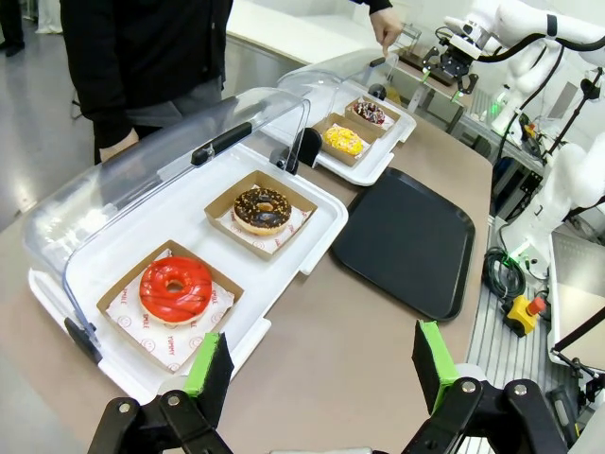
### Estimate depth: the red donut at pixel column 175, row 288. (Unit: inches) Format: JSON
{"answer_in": 16.4}

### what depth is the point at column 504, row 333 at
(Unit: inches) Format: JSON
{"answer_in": 29.0}

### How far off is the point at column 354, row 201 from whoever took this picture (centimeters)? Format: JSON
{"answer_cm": 65.7}

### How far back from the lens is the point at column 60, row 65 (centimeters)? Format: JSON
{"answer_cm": 228.1}

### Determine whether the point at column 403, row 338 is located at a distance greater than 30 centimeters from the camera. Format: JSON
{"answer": true}

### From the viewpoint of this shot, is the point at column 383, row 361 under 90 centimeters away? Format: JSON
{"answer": true}

